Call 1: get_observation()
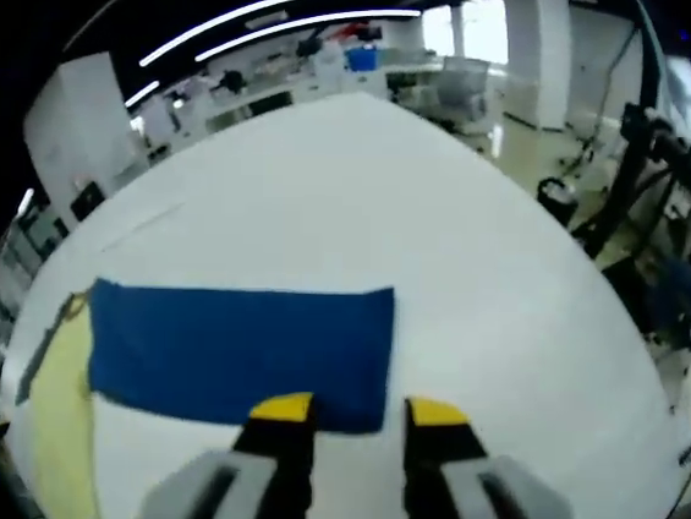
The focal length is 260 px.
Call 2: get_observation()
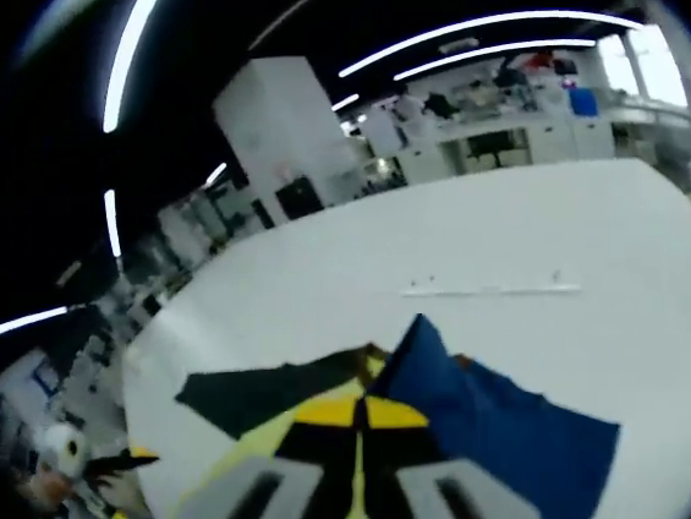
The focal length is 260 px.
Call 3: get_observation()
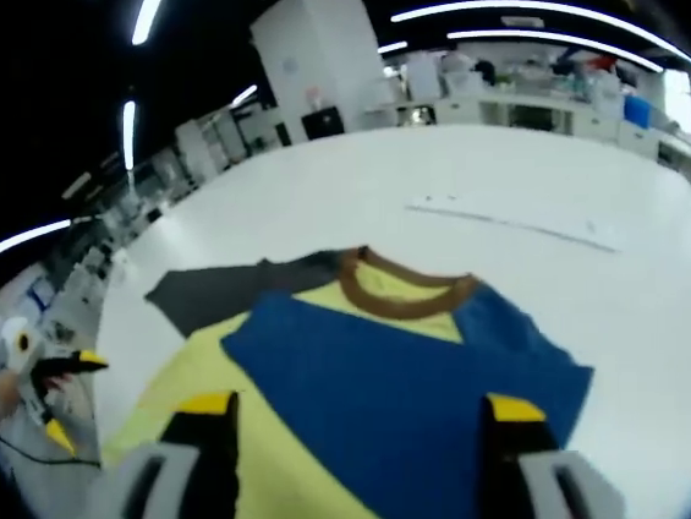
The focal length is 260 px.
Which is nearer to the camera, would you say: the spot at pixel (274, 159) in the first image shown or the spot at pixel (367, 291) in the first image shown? the spot at pixel (367, 291) in the first image shown
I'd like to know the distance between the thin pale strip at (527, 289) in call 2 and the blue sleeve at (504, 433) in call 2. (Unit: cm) 20.4 cm
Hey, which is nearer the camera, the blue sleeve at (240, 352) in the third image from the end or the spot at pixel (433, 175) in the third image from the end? the blue sleeve at (240, 352) in the third image from the end
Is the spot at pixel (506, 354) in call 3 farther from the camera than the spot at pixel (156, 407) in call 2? nope
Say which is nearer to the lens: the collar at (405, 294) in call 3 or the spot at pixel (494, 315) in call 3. the spot at pixel (494, 315) in call 3
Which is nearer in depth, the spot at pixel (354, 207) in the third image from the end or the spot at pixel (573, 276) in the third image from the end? the spot at pixel (573, 276) in the third image from the end
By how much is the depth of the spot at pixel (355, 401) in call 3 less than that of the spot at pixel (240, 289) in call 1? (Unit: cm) 4.7 cm
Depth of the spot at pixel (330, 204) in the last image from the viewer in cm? 44.6 cm
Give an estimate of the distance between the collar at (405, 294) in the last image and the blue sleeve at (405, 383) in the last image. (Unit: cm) 8.5 cm
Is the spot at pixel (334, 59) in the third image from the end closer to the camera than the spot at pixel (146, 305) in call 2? yep
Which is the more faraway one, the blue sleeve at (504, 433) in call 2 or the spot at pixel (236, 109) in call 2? the spot at pixel (236, 109) in call 2
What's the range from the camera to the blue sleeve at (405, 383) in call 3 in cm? 15.4 cm
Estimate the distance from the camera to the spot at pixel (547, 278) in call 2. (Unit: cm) 27.7 cm
